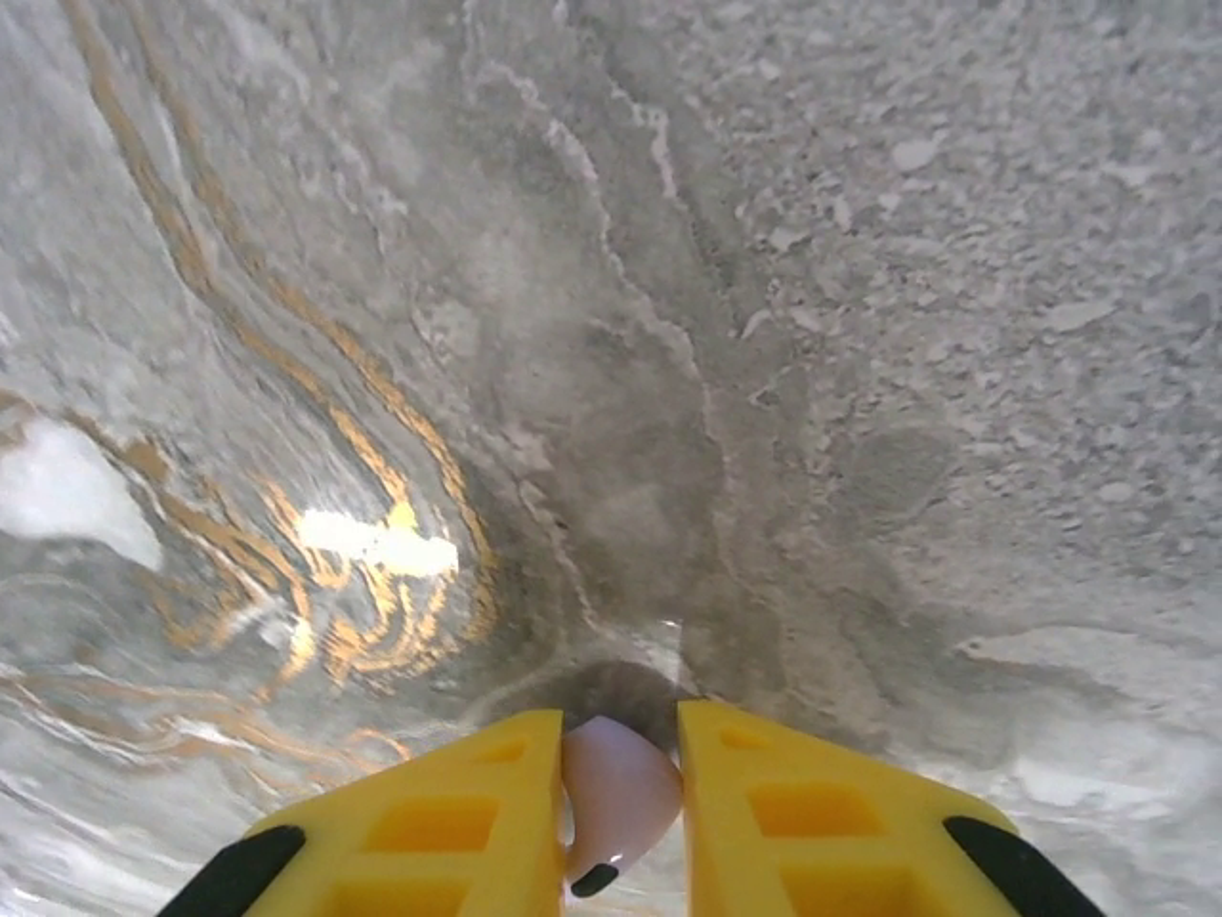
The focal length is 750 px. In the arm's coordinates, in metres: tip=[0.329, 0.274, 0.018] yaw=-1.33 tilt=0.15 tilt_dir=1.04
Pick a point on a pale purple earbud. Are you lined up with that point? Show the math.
Pale purple earbud: at (621, 791)
Where the gripper would land: (622, 741)
Gap right in the image: about 0.001 m
Gap up in the image: about -0.001 m
Image right, in the arm's axes = (cos(yaw), sin(yaw)) = (cos(-1.33), sin(-1.33)) = (0.238, -0.971)
Image up, in the arm's axes = (-sin(yaw), cos(yaw)) = (0.971, 0.238)
Move = gap right * image right + gap up * image up = 0.001 * (0.238, -0.971) + (-0.001) * (0.971, 0.238) = (-0.001, -0.001) m
Target = tip + move = (0.329, 0.274) + (-0.001, -0.001) = (0.328, 0.273) m
Length of the move = sqrt((-0.001)^2 + (-0.001)^2) = 0.001 m
Lined up (within 0.02 m)? 0.001 < 0.02, so yes
